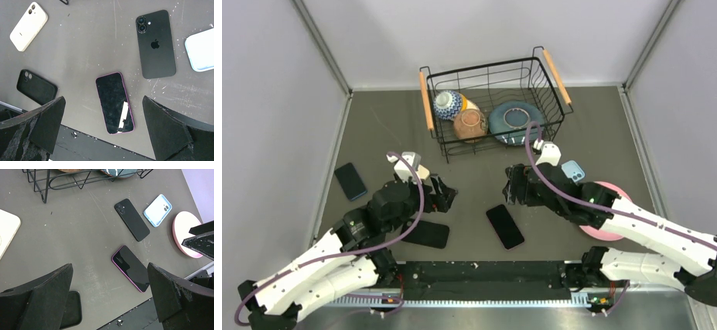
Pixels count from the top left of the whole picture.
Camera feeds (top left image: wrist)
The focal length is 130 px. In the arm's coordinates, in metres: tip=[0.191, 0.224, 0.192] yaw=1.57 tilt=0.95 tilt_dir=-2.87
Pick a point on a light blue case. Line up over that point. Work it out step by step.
Light blue case: at (200, 50)
Where the gripper would land: (130, 92)
Error right in the image ≈ 0.147 m
Error up in the image ≈ 0.090 m
Image right, in the arm's axes = (cos(yaw), sin(yaw)) = (cos(1.57), sin(1.57)) = (0.001, 1.000)
Image up, in the arm's axes = (-sin(yaw), cos(yaw)) = (-1.000, 0.001)
Move = error right × image right + error up × image up = 0.147 × (0.001, 1.000) + 0.090 × (-1.000, 0.001) = (-0.090, 0.147) m
Target = tip + move = (0.191, 0.224) + (-0.090, 0.147) = (0.101, 0.371) m
Distance to move = √((-0.090)² + 0.147²) = 0.172 m
Lined up already (within 0.02 m)? 0.172 ≥ 0.02, so no
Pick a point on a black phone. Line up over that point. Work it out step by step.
Black phone: at (155, 48)
Where the gripper would land: (130, 92)
Error right in the image ≈ 0.059 m
Error up in the image ≈ 0.099 m
Image right, in the arm's axes = (cos(yaw), sin(yaw)) = (cos(1.57), sin(1.57)) = (0.001, 1.000)
Image up, in the arm's axes = (-sin(yaw), cos(yaw)) = (-1.000, 0.001)
Move = error right × image right + error up × image up = 0.059 × (0.001, 1.000) + 0.099 × (-1.000, 0.001) = (-0.099, 0.059) m
Target = tip + move = (0.191, 0.224) + (-0.099, 0.059) = (0.092, 0.283) m
Distance to move = √((-0.099)² + 0.059²) = 0.115 m
Lined up already (within 0.02 m)? 0.115 ≥ 0.02, so no
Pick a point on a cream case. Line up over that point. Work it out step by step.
Cream case: at (28, 22)
Where the gripper would land: (130, 92)
Error right in the image ≈ -0.312 m
Error up in the image ≈ 0.211 m
Image right, in the arm's axes = (cos(yaw), sin(yaw)) = (cos(1.57), sin(1.57)) = (0.001, 1.000)
Image up, in the arm's axes = (-sin(yaw), cos(yaw)) = (-1.000, 0.001)
Move = error right × image right + error up × image up = -0.312 × (0.001, 1.000) + 0.211 × (-1.000, 0.001) = (-0.211, -0.312) m
Target = tip + move = (0.191, 0.224) + (-0.211, -0.312) = (-0.020, -0.088) m
Distance to move = √((-0.211)² + (-0.312)²) = 0.377 m
Lined up already (within 0.02 m)? 0.377 ≥ 0.02, so no
